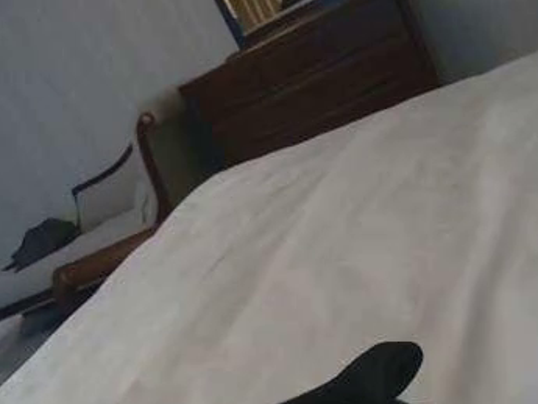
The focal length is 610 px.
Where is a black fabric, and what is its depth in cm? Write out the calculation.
Location: (44, 239)
Edges: (12, 257), (71, 223)
Size in pixels = sqrt((71 - 12)**2 + (257 - 223)**2) = 68 px
Physical size ~ 39.1 cm
Distance = focal length * physical size / size in pixels = 610 * 39.1 / 68 = 350.8 cm
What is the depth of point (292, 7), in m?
3.119
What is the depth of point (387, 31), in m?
2.668
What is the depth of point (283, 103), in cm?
288.0
